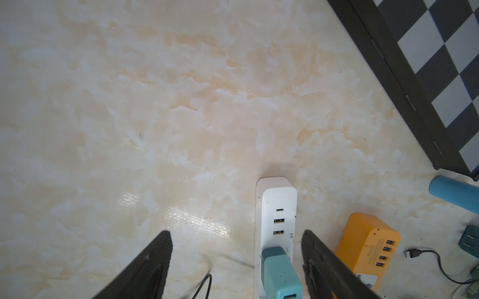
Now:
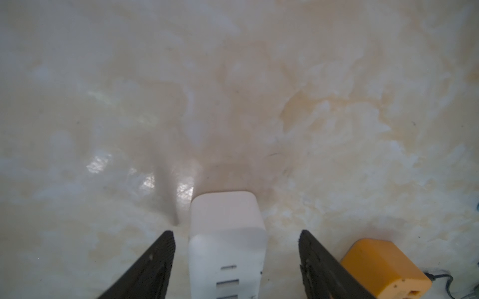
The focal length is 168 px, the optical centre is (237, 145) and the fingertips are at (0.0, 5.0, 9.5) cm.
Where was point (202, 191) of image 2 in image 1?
[262, 177]
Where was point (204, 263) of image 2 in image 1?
[269, 206]
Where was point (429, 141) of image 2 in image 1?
[377, 148]
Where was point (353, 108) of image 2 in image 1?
[331, 133]
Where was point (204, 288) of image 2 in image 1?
[268, 222]
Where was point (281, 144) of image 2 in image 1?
[298, 152]
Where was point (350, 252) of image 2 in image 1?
[348, 222]
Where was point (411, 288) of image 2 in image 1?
[387, 238]
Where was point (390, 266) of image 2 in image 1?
[371, 224]
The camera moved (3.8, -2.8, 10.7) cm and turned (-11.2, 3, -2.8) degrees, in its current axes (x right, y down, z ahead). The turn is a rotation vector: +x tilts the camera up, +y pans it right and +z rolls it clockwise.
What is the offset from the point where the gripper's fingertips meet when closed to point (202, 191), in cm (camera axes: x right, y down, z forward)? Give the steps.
Same point in image 1: (262, 177)
Lens distortion: small
With the camera's turn undone = (262, 177) rotated by (11.2, -3, 2.8) degrees = (252, 145)
Shift in x = 252 - 202 = 50 px
Pixels from centre = 252 - 237 = 15 px
Depth = (focal length * move right - pixels from centre * move ahead) / shift = (168 * 3.8 - 15 * 10.7) / 50 = (638.4 - 160.5) / 50 = 477.9 / 50 = 9.6 cm
Right of the camera ≈ -2.0 cm
Down from the camera ≈ 2.4 cm
From the fingertips = (right, down, depth) - fingertips = (-2.0, 2.4, 9.6) - (0.0, 5.0, 9.5) = (-2.0, -2.6, 0.1) cm
If I closed now, would that point be between the fingertips? no
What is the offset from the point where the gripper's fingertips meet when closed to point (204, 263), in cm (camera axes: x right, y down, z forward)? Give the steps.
Same point in image 1: (269, 206)
Lens distortion: small
With the camera's turn undone = (269, 206) rotated by (11.2, -3, 2.8) degrees = (257, 172)
Shift in y = 172 - 263 = -91 px
Pixels from centre = 172 - 145 = 27 px
Depth = (focal length * move down - pixels from centre * move ahead) / shift = (168 * (-2.8) - 27 * 10.7) / (-91) = (-470.4 - 288.9) / (-91) = -759.3 / (-91) = 8.3 cm
Right of the camera ≈ -1.6 cm
Down from the camera ≈ 5.5 cm
From the fingertips = (right, down, depth) - fingertips = (-1.6, 5.5, 8.3) - (0.0, 5.0, 9.5) = (-1.6, 0.5, -1.2) cm
If I closed now, would that point be between the fingertips? yes
